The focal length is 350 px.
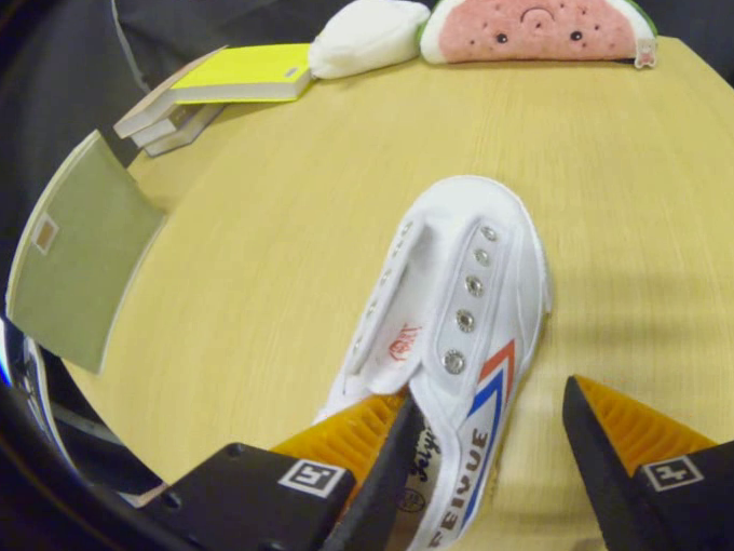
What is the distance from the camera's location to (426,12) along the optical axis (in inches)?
14.30

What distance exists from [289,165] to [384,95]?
15.8 cm

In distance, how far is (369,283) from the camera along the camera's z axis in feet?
0.768

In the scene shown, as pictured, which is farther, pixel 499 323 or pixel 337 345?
pixel 337 345

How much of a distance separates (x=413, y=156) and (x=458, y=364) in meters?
0.231

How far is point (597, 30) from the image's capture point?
0.231 meters

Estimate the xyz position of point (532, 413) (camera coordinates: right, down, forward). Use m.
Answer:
(0.075, 0.082, 0.148)

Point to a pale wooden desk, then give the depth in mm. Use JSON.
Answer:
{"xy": [654, 203], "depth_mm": 169}

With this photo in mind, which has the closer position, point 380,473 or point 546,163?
point 380,473

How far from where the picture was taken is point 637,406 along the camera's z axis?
91 millimetres

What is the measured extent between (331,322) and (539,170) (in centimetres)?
19.5

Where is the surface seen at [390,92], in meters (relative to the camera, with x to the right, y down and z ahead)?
(0.011, -0.262, 0.387)

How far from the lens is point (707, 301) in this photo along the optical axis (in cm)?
12.4

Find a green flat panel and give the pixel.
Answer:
(81, 252)

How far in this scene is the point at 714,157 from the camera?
0.157 meters

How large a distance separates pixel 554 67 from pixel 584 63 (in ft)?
0.144

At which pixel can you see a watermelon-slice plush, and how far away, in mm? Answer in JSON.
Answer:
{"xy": [537, 19], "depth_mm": 256}

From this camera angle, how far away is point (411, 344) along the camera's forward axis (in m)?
0.128

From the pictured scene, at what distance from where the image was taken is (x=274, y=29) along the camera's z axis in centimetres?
63.0

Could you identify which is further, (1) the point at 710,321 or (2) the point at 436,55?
(2) the point at 436,55
